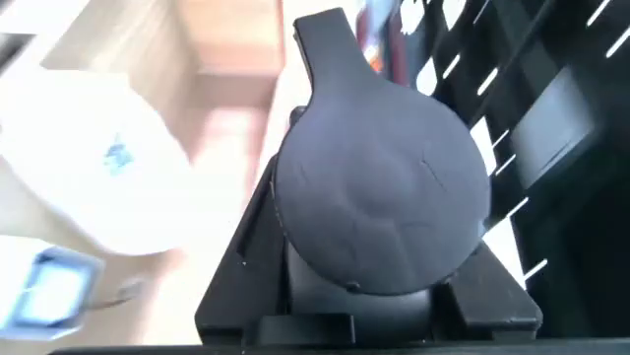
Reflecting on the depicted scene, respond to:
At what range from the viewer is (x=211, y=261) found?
0.65m

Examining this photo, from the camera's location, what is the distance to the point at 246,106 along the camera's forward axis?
0.92 metres
